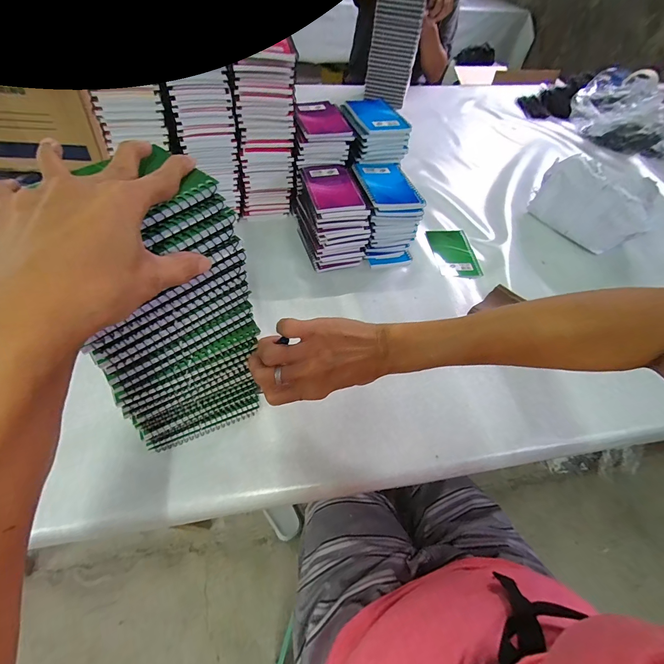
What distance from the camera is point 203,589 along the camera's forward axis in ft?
3.160

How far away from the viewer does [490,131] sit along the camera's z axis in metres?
1.035

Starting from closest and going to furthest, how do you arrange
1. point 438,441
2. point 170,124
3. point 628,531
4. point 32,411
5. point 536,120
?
1. point 32,411
2. point 438,441
3. point 170,124
4. point 536,120
5. point 628,531

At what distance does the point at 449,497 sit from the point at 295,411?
31.9 cm

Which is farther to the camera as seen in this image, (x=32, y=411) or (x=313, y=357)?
(x=313, y=357)

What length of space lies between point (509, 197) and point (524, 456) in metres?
0.645

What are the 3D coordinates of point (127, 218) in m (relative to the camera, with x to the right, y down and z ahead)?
(-0.104, -0.058, 0.163)

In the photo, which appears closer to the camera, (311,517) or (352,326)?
(352,326)

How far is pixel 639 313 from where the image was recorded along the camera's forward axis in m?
0.268

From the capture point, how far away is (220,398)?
366 mm

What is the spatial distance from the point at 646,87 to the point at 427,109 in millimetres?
601

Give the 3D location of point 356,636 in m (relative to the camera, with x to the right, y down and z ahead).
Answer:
(0.027, 0.345, 0.395)

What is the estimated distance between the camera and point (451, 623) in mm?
337

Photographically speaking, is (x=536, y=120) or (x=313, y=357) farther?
(x=536, y=120)

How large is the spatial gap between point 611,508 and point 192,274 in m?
1.588

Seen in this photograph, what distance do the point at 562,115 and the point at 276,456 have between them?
1.397 m

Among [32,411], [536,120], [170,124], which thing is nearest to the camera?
[32,411]

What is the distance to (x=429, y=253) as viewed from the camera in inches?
26.35

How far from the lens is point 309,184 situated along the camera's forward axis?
21.87 inches

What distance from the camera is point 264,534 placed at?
3.449ft

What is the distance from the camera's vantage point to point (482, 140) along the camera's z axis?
101.3 cm

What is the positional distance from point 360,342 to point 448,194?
0.636 metres

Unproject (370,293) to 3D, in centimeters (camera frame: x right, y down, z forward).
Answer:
(6.7, -6.9, 58.0)
